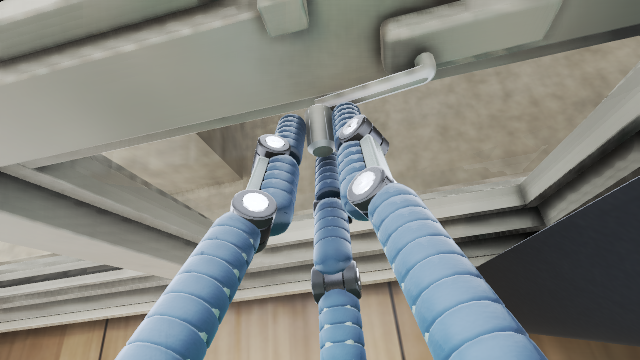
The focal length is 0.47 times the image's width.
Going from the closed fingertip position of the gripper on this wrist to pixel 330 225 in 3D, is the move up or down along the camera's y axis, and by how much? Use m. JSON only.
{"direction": "down", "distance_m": 0.038}

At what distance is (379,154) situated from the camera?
115mm

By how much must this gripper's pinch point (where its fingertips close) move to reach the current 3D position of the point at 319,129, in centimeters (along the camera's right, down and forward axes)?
(-0.2, -0.8, -0.3)

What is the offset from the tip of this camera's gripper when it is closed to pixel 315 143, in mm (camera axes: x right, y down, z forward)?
(-4, 0, -5)

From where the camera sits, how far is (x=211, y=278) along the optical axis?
7.6cm

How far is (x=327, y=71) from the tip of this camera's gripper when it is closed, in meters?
0.061

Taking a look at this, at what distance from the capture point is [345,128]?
5.19 inches

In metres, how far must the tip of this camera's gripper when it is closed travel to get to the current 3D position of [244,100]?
0.081

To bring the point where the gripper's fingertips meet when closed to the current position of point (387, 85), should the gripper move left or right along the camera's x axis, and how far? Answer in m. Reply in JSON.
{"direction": "right", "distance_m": 0.035}

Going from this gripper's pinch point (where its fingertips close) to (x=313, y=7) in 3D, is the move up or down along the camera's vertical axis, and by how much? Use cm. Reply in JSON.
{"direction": "up", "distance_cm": 7.0}

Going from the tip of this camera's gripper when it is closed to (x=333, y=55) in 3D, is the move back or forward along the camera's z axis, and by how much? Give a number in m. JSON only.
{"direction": "forward", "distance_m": 0.022}

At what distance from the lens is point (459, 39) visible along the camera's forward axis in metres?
0.165

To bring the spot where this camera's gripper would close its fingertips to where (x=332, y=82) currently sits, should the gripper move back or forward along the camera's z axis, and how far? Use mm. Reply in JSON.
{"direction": "forward", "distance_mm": 42}

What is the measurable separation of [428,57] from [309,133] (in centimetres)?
7.4

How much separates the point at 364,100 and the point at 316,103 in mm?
27

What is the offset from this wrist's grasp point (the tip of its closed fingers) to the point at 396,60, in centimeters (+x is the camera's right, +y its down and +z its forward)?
(4.2, -4.8, 0.8)

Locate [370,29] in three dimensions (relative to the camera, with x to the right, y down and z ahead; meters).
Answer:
(0.029, -0.085, 0.174)

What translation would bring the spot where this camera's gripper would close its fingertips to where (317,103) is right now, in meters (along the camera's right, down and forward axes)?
(-0.003, -0.024, 0.008)

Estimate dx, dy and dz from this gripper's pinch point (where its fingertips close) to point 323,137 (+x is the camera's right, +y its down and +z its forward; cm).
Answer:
(0.1, -0.3, -0.5)
